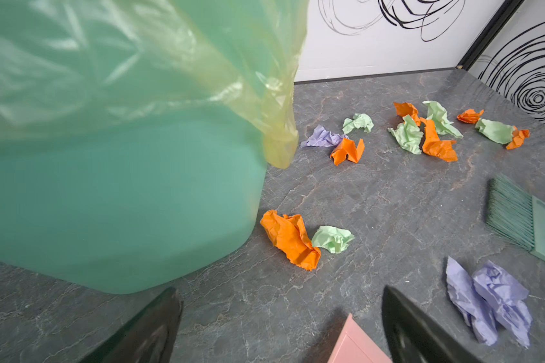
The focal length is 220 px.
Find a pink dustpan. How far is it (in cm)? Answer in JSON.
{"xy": [355, 349], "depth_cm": 22.2}
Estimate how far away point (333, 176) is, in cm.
35.7
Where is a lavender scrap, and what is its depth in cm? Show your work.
Location: (499, 288)
Edges: (495, 316), (524, 287)
Size in the image = sqrt((524 - 495)**2 + (316 - 287)**2) = 41 px
Real size ~ 5.0 cm
Distance = focal length * real size / size in the image = 220 * 5.0 / 41 = 26.8 cm
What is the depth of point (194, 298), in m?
0.23
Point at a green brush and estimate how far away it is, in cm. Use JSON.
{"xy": [522, 219], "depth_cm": 35.9}
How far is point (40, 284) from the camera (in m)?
0.22
